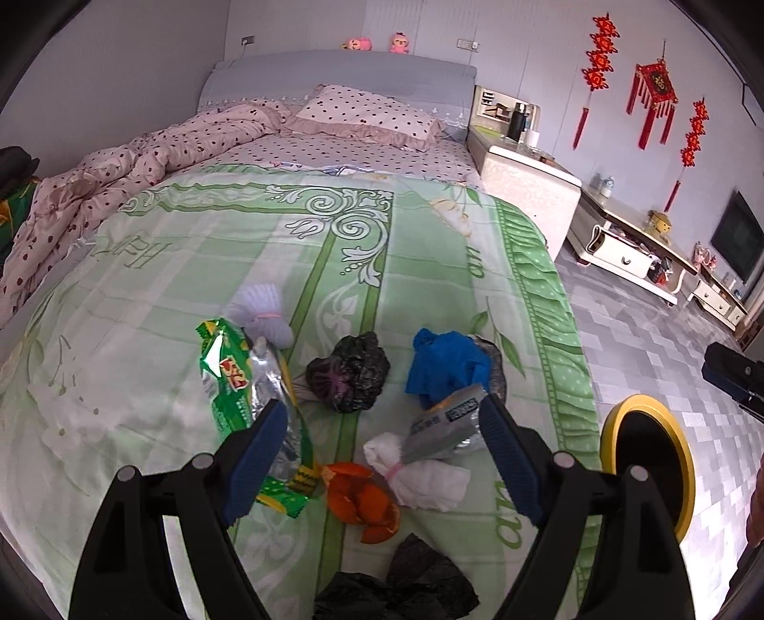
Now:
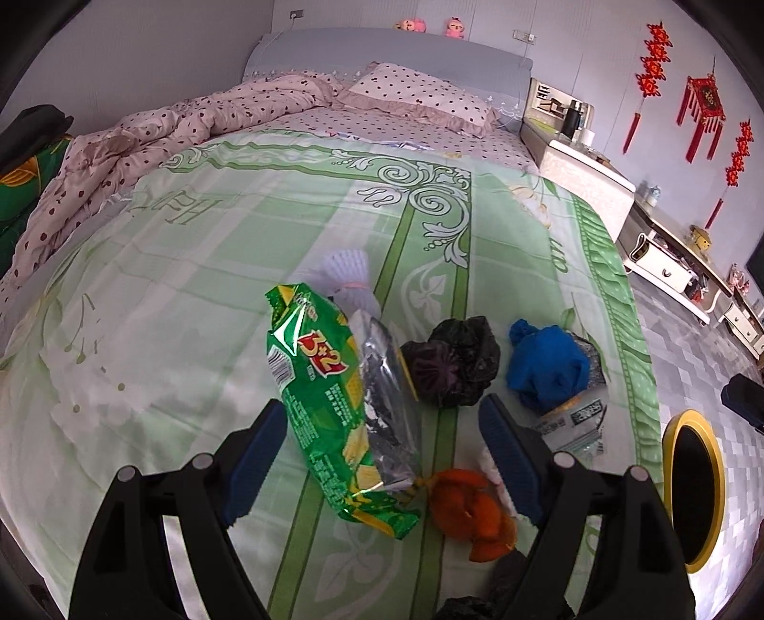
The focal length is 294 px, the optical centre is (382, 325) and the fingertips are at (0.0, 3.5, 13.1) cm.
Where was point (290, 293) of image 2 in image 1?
[213, 326]
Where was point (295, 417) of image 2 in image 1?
[219, 424]
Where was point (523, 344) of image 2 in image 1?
[420, 351]
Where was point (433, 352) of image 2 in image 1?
[328, 366]
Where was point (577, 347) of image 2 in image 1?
[477, 350]
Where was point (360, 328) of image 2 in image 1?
[260, 351]
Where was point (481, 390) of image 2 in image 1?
[373, 396]
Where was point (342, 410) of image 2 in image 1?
[247, 416]
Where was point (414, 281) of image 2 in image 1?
[328, 304]
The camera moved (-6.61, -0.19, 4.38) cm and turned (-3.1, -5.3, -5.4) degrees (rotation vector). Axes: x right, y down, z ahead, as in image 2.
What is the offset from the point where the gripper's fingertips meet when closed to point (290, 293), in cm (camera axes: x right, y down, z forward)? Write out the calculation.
In image 1: (213, 326)
Lens distortion: too large to triangulate
Estimated depth ~ 21.3 cm
Right of the camera ~ -6.9 cm
Down from the camera ~ -2.4 cm
From the fingertips = (right, down, depth) - fingertips = (-6.9, -2.4, 21.3) - (0.0, 3.5, 13.1) = (-6.9, -5.9, 8.2) cm
If I closed now, would that point be between the fingertips? no
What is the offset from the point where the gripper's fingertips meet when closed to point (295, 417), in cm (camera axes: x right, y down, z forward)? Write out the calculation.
In image 1: (219, 424)
Lens distortion: too large to triangulate
Estimated depth ~ 17.8 cm
Right of the camera ~ -5.6 cm
Down from the camera ~ 6.0 cm
From the fingertips = (right, down, depth) - fingertips = (-5.6, 6.0, 17.8) - (0.0, 3.5, 13.1) = (-5.6, 2.5, 4.7) cm
If I closed now, would that point be between the fingertips? no
